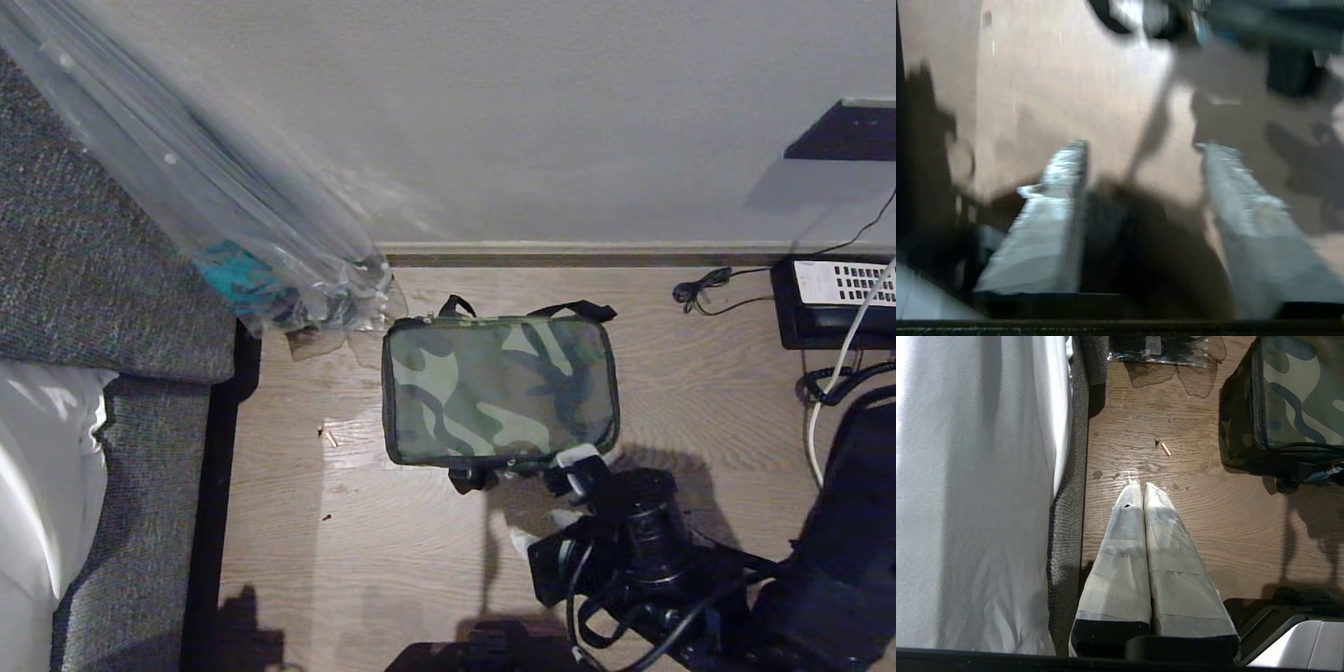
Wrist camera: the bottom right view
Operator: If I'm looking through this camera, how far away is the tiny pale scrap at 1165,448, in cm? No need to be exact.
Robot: 67 centimeters
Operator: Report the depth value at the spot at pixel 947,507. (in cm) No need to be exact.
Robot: 12 centimeters
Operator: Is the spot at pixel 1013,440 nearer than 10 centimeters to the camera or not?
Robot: Nope
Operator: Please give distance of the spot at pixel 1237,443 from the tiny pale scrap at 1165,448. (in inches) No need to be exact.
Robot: 6 inches
